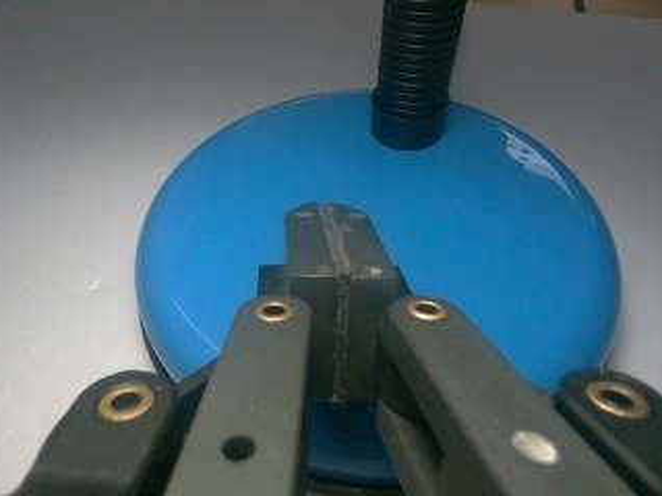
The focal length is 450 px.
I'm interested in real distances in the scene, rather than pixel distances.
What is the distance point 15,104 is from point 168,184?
14.2 cm

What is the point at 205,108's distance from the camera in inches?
8.15

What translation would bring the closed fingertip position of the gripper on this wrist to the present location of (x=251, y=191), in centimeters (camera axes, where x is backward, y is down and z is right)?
(-2.0, -2.3, -2.2)

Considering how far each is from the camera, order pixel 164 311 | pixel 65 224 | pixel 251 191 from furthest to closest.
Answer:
pixel 65 224 → pixel 251 191 → pixel 164 311

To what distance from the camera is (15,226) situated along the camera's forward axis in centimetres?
15.7

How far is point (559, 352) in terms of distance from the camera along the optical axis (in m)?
0.106

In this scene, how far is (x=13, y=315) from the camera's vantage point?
0.133 metres

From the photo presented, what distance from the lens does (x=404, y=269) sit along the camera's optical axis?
0.380ft

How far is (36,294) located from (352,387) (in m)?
0.116

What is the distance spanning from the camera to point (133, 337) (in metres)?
0.129

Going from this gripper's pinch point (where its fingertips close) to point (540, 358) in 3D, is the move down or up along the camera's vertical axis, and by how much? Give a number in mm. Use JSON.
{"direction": "down", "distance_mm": 18}

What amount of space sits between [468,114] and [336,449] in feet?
0.391

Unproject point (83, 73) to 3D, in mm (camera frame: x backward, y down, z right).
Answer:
(-230, -95, -133)

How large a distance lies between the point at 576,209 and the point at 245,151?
99 millimetres

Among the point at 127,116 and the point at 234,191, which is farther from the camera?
the point at 127,116

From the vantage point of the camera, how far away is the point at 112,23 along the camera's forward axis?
10.67 inches

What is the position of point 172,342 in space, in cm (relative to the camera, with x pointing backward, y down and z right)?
(-10.5, 2.3, -3.8)

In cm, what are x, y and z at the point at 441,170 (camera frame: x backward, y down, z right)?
(-14.0, -2.4, 3.3)

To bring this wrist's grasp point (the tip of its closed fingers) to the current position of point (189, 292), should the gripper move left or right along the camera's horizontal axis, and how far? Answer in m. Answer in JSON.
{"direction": "left", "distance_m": 0.034}

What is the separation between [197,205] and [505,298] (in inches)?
3.39

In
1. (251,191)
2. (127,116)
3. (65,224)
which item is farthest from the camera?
(127,116)

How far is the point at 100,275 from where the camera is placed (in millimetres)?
143

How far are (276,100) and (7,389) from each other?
0.515 feet

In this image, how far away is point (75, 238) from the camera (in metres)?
0.154

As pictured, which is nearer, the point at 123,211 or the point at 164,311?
the point at 164,311

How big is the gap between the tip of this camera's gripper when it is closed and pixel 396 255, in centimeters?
2.0

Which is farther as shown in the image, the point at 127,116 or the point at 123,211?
the point at 127,116
